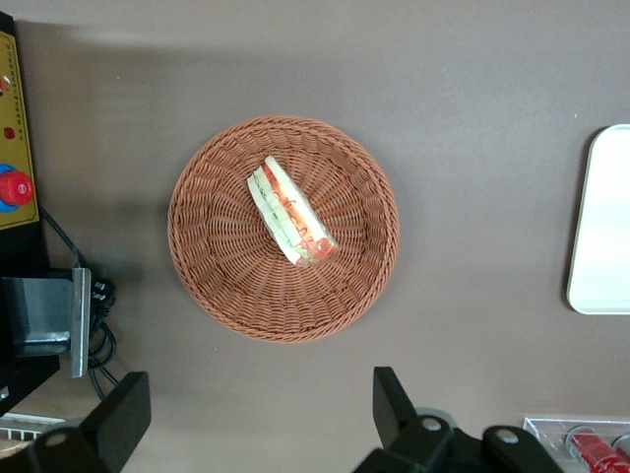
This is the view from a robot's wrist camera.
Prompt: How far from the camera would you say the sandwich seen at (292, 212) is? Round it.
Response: 17 inches

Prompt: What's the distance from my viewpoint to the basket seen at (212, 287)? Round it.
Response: 20 inches

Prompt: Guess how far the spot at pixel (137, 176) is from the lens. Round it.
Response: 20 inches

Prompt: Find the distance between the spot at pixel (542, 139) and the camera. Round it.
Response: 20 inches

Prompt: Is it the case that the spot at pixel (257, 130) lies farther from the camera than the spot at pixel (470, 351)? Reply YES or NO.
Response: NO

